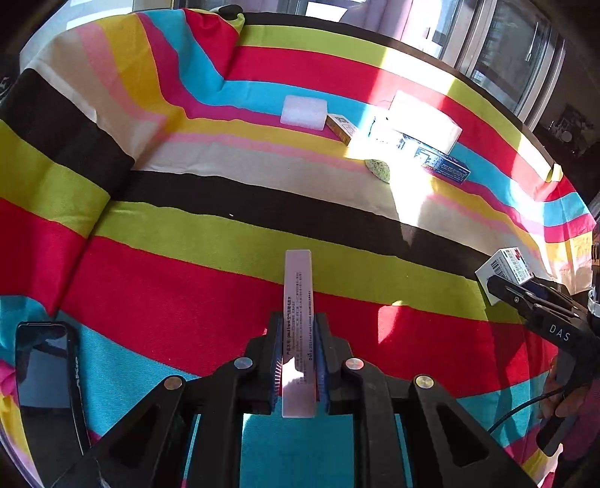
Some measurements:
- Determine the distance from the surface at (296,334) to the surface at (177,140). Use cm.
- approx. 24.2 centimetres
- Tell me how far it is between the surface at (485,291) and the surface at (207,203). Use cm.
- approx. 26.3 centimetres
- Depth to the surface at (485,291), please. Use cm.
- approx. 16.8 centimetres
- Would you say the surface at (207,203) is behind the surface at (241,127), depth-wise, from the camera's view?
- nope
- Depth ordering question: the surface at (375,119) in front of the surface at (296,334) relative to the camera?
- nope
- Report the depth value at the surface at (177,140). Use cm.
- approx. 21.3 centimetres
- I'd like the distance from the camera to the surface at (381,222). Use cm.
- approx. 19.0 centimetres
